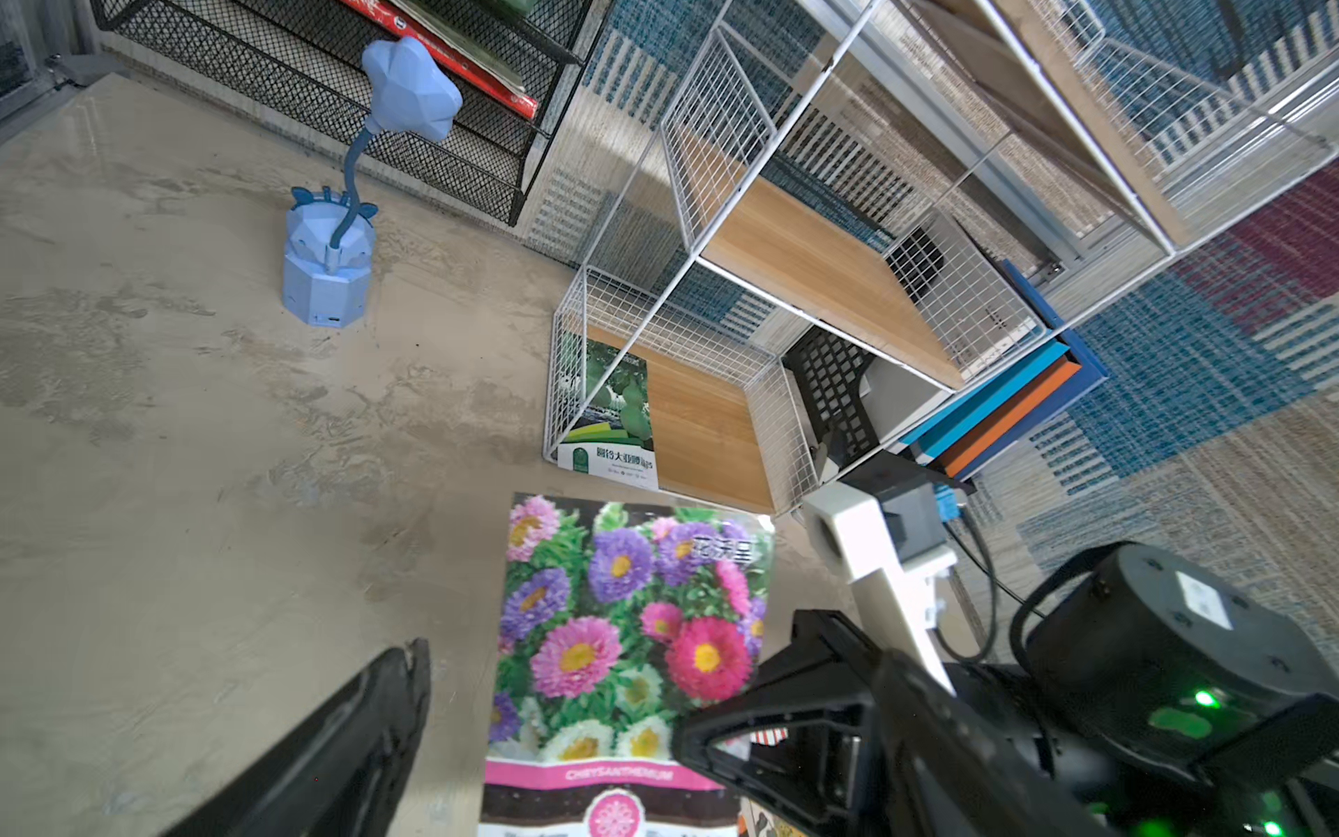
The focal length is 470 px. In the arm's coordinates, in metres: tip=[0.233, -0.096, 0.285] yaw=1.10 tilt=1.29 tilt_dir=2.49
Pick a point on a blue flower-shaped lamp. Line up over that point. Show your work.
Blue flower-shaped lamp: pixel (329, 268)
Where the gripper would land: (389, 811)
Offset right in the image: about -0.165 m
Offset up in the image: about 0.302 m
Image right, in the arm's axes = (cos(yaw), sin(yaw)) = (cos(1.10), sin(1.10)) = (0.454, 0.891)
Image up, in the arm's axes = (-sin(yaw), cos(yaw)) = (-0.891, 0.454)
Move = offset right * image right + offset up * image up = -0.165 * (0.454, 0.891) + 0.302 * (-0.891, 0.454) = (-0.344, -0.010) m
Goal = tip + move = (0.233, -0.096) + (-0.344, -0.010) = (-0.111, -0.106) m
Distance to move = sqrt((-0.344)^2 + (-0.010)^2) = 0.344 m
Lined up before moving (within 0.02 m)? 0.344 >= 0.02, so no
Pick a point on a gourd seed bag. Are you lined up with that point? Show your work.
Gourd seed bag: pixel (615, 406)
Where the gripper would land: (389, 811)
Offset right in the image: about 0.113 m
Offset up in the image: about 0.338 m
Image right, in the arm's axes = (cos(yaw), sin(yaw)) = (cos(1.10), sin(1.10)) = (0.454, 0.891)
Image up, in the arm's axes = (-sin(yaw), cos(yaw)) = (-0.891, 0.454)
Move = offset right * image right + offset up * image up = 0.113 * (0.454, 0.891) + 0.338 * (-0.891, 0.454) = (-0.250, 0.254) m
Goal = tip + move = (0.233, -0.096) + (-0.250, 0.254) = (-0.017, 0.158) m
Distance to move = sqrt((-0.250)^2 + 0.254^2) = 0.356 m
Lined up (within 0.02 m)? 0.356 >= 0.02, so no
